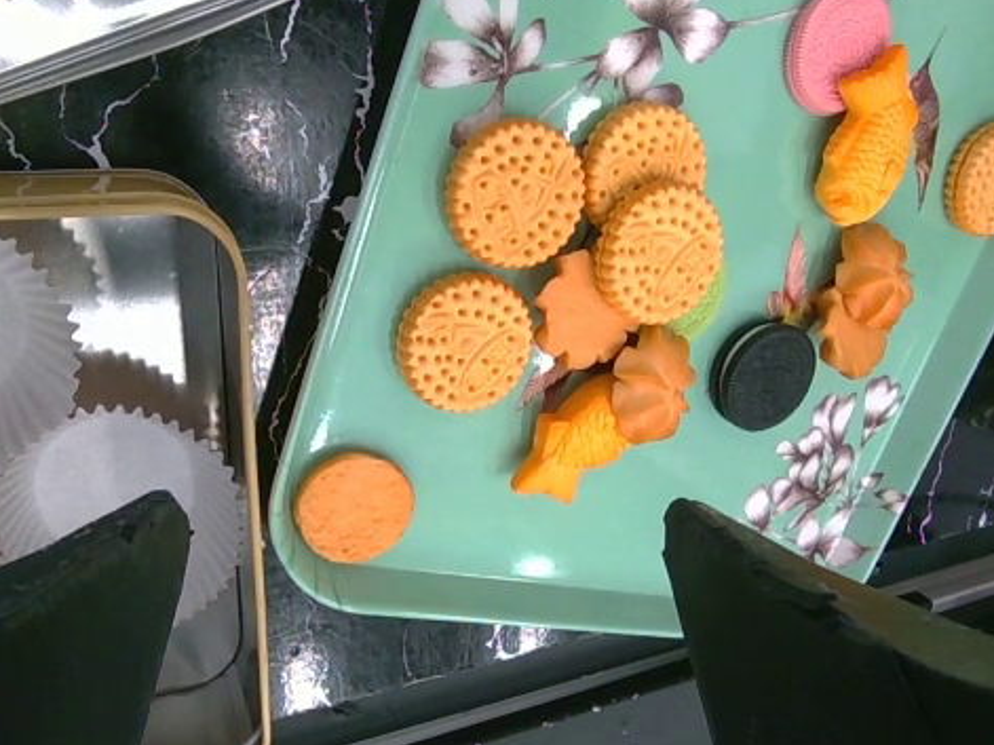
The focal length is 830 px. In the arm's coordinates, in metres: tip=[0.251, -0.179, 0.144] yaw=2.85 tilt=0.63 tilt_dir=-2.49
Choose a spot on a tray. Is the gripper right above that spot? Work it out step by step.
Tray: pixel (486, 551)
Going straight down, the gripper lands at: (270, 318)
Error right in the picture ≈ 0.080 m
Error up in the picture ≈ -0.101 m
Picture right, in the arm's axes = (cos(yaw), sin(yaw)) = (cos(2.85), sin(2.85)) = (-0.958, 0.287)
Picture up, in the arm's axes = (-sin(yaw), cos(yaw)) = (-0.287, -0.958)
Move = error right · picture right + error up · picture up = 0.080 · (-0.958, 0.287) + (-0.101) · (-0.287, -0.958) = (-0.048, 0.120) m
New position = tip + move = (0.251, -0.179) + (-0.048, 0.120) = (0.203, -0.059) m
Distance to move = √((-0.048)² + 0.120²) = 0.129 m
Lined up (within 0.02 m)? 0.129 ≥ 0.02, so no
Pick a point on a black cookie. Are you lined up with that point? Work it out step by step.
Black cookie: pixel (767, 361)
Going straight down, the gripper lands at: (270, 318)
Error right in the picture ≈ 0.194 m
Error up in the picture ≈ -0.031 m
Picture right, in the arm's axes = (cos(yaw), sin(yaw)) = (cos(2.85), sin(2.85)) = (-0.958, 0.287)
Picture up, in the arm's axes = (-sin(yaw), cos(yaw)) = (-0.287, -0.958)
Move = error right · picture right + error up · picture up = 0.194 · (-0.958, 0.287) + (-0.031) · (-0.287, -0.958) = (-0.177, 0.085) m
New position = tip + move = (0.251, -0.179) + (-0.177, 0.085) = (0.074, -0.094) m
Distance to move = √((-0.177)² + 0.085²) = 0.196 m
Lined up (within 0.02 m)? 0.196 ≥ 0.02, so no
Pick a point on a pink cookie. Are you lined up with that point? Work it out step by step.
Pink cookie: pixel (843, 28)
Going straight down, the gripper lands at: (270, 318)
Error right in the picture ≈ 0.207 m
Error up in the picture ≈ 0.092 m
Picture right, in the arm's axes = (cos(yaw), sin(yaw)) = (cos(2.85), sin(2.85)) = (-0.958, 0.287)
Picture up, in the arm's axes = (-sin(yaw), cos(yaw)) = (-0.287, -0.958)
Move = error right · picture right + error up · picture up = 0.207 · (-0.958, 0.287) + 0.092 · (-0.287, -0.958) = (-0.225, -0.029) m
New position = tip + move = (0.251, -0.179) + (-0.225, -0.029) = (0.026, -0.208) m
Distance to move = √((-0.225)² + (-0.029)²) = 0.227 m
Lined up (within 0.02 m)? 0.227 ≥ 0.02, so no
